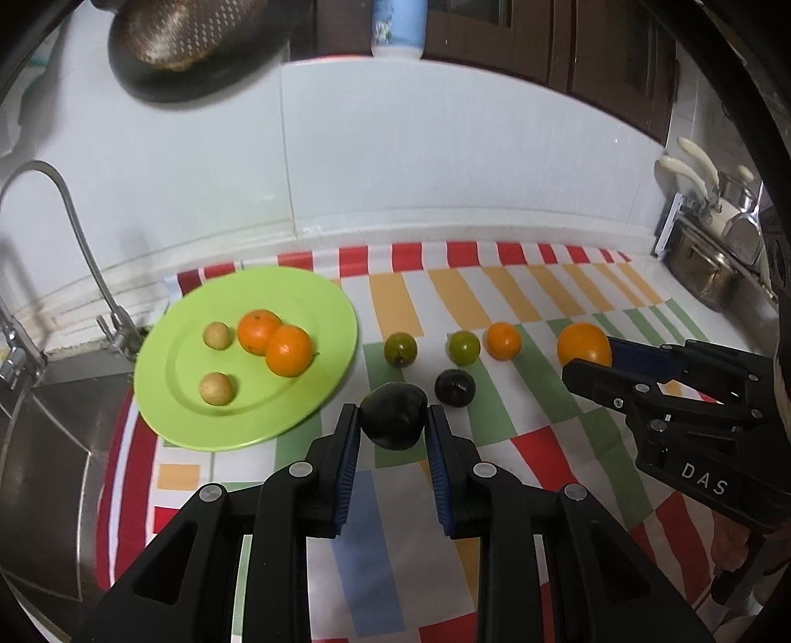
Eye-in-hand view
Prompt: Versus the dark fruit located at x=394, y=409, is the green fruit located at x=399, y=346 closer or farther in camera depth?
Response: farther

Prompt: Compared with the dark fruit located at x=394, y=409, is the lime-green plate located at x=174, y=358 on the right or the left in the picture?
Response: left

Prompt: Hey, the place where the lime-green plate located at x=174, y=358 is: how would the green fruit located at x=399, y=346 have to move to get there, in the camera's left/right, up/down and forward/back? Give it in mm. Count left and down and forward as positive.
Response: [+212, +13, +0]

